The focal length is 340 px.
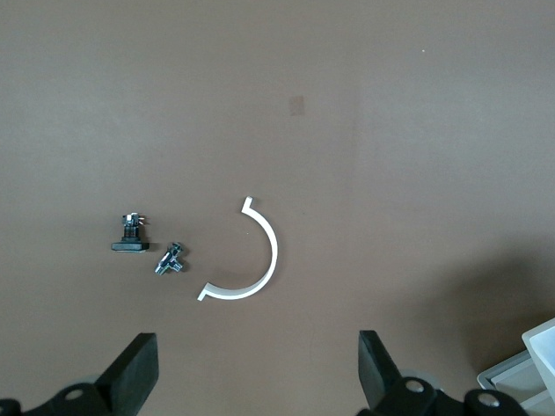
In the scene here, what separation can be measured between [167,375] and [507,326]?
612 mm

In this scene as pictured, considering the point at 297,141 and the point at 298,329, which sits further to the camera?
the point at 298,329

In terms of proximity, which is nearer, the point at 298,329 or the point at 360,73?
the point at 360,73

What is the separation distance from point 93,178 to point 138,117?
13.0 centimetres

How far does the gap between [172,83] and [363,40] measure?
0.31m

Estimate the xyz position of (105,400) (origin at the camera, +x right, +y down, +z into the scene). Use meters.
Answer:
(-0.055, 0.062, 0.109)

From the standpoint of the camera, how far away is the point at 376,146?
1.811 feet

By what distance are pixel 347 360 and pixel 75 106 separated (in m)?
0.64

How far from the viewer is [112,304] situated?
0.60m

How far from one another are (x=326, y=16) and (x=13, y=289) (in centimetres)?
70.9

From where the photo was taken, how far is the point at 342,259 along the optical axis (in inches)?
22.81

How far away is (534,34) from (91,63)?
0.70 meters

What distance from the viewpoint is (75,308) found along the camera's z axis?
608 millimetres

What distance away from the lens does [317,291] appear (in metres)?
0.59

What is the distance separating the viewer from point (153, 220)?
58.1cm

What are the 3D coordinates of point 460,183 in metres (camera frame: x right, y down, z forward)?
(0.301, -0.041, 0.555)

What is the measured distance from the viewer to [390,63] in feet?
1.75

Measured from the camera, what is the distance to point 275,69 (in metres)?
0.54

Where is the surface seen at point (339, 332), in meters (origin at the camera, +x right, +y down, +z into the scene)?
(0.109, 0.219, 0.597)

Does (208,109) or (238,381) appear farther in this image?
(238,381)

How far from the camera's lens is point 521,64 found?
20.73 inches
